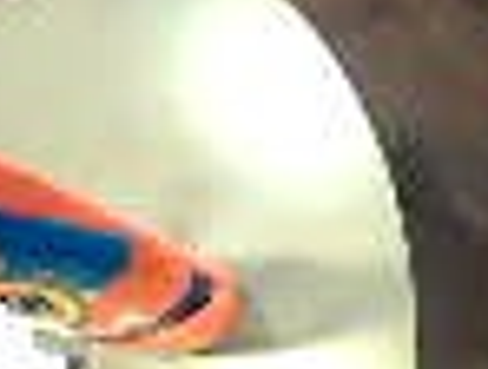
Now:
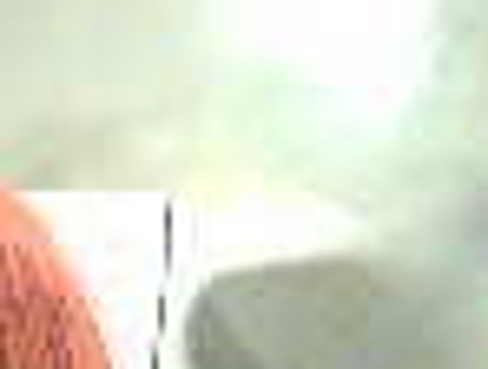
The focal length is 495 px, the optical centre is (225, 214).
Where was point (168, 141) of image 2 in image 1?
hidden
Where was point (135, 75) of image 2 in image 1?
hidden
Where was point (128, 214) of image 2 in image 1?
hidden
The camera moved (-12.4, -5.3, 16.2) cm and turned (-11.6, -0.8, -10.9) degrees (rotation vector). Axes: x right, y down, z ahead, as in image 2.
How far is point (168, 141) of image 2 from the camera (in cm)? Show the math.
In image 1: hidden, so can't triangulate
Depth by eye ≈ 22.5 cm
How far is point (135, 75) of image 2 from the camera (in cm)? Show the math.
In image 1: hidden, so can't triangulate
Depth by eye ≈ 24.8 cm
